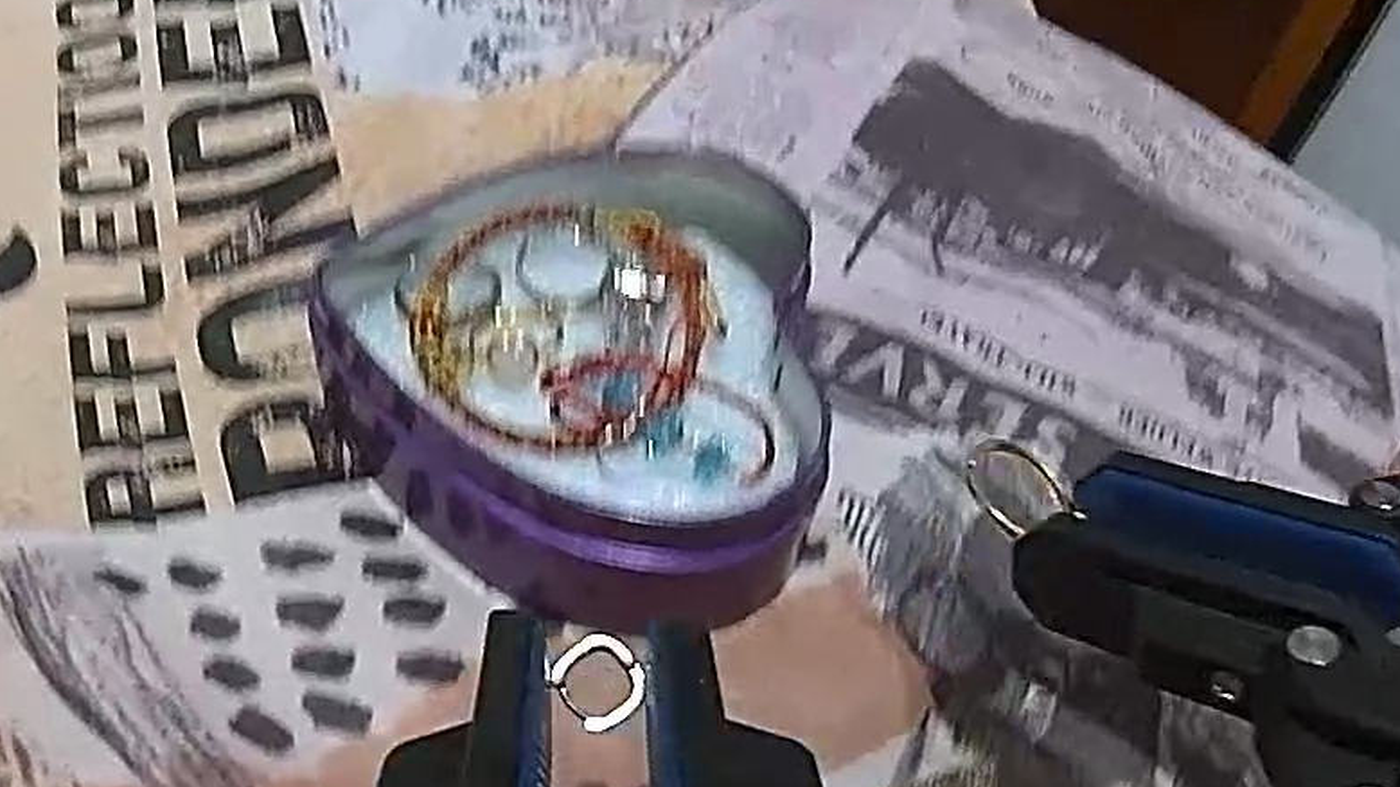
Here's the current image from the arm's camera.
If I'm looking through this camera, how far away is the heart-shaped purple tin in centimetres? The camera is 17.2 cm from the heart-shaped purple tin.
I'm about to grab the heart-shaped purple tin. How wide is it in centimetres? Around 8.8 cm across.
